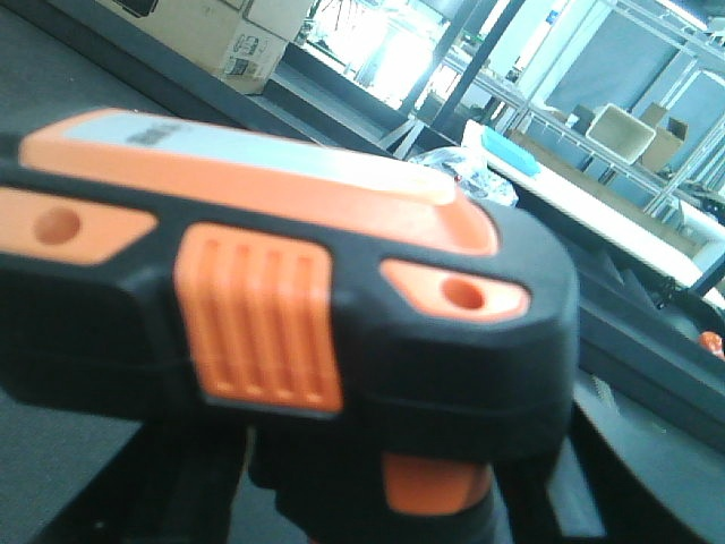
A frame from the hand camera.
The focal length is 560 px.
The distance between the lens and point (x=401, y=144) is 144.8 cm.
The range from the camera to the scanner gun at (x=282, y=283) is 6.6 cm.
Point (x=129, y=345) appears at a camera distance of 6.8 cm.
